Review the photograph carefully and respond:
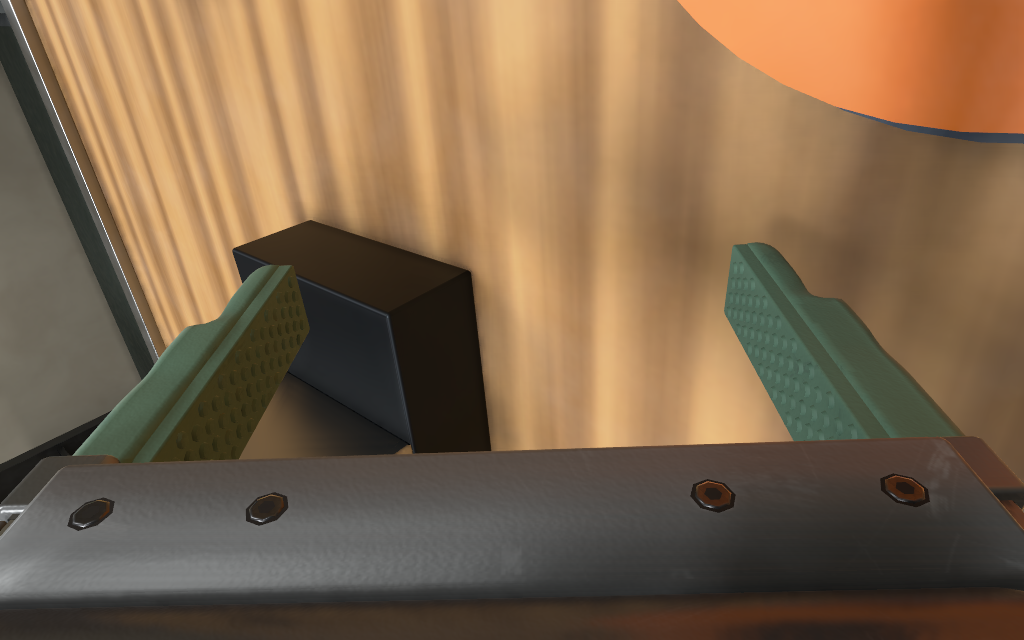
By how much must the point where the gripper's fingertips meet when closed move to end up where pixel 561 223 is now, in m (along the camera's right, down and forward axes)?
(0.019, -0.029, 0.076)

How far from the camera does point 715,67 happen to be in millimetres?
177

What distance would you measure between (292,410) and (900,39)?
0.29 m

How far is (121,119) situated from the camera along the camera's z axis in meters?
0.49

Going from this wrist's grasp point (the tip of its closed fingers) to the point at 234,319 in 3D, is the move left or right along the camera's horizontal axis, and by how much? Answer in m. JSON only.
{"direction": "left", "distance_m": 0.060}

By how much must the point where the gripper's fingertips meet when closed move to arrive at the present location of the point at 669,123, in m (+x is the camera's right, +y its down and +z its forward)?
(0.049, -0.052, 0.030)

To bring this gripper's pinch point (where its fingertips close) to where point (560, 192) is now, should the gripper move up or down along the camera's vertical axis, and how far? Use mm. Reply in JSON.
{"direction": "up", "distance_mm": 39}

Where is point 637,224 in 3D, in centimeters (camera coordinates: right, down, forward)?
(4.3, -3.3, 21.7)

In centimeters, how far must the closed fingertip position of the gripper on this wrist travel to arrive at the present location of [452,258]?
13.3

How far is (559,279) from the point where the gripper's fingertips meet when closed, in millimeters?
91

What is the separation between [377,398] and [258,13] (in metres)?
0.20

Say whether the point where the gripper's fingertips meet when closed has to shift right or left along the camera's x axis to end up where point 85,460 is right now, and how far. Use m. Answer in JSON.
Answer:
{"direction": "left", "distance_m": 0.064}

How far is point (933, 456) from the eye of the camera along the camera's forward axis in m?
0.07

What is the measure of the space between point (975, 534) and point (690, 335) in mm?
160

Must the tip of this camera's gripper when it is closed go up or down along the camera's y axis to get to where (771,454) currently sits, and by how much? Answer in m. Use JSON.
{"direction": "down", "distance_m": 0.024}

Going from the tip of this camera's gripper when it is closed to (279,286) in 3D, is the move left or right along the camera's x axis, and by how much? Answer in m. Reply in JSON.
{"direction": "left", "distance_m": 0.056}

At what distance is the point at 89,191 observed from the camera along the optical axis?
1.946 ft

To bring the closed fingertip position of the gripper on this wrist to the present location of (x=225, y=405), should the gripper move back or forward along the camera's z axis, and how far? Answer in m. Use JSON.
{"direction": "back", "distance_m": 0.040}

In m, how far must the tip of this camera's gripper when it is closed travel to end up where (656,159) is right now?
0.07

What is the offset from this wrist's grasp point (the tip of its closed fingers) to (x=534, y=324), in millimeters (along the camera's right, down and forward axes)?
(10, 10, 110)
